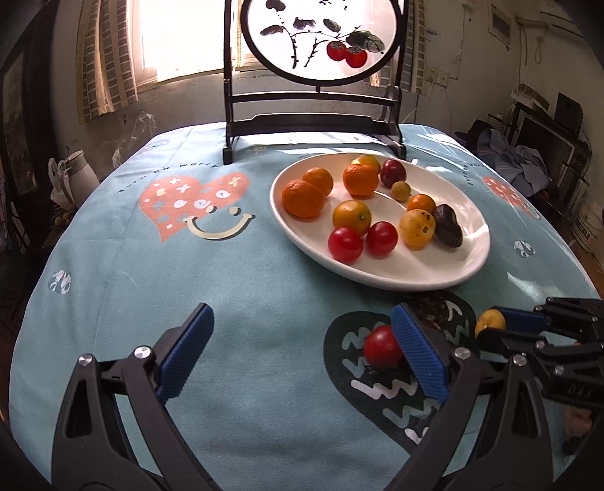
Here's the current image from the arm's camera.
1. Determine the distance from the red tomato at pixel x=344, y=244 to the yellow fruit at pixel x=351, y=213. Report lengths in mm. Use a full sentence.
The Euclidean distance from the red tomato at pixel x=344, y=244 to the yellow fruit at pixel x=351, y=213 measures 31 millimetres.
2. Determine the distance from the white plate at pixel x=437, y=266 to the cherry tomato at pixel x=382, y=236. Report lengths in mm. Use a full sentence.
The Euclidean distance from the white plate at pixel x=437, y=266 to the cherry tomato at pixel x=382, y=236 measures 69 millimetres.
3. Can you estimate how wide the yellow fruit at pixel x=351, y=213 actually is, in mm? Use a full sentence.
A grasp on the yellow fruit at pixel x=351, y=213 requires a jaw opening of about 36 millimetres.
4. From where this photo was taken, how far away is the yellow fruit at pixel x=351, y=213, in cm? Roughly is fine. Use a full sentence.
Looking through the camera, the yellow fruit at pixel x=351, y=213 is about 20 centimetres away.
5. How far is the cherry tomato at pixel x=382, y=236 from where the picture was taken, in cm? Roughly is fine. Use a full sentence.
The distance between the lens and the cherry tomato at pixel x=382, y=236 is 19 centimetres.
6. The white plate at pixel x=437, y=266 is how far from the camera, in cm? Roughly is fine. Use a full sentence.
The white plate at pixel x=437, y=266 appears at a camera distance of 20 centimetres.
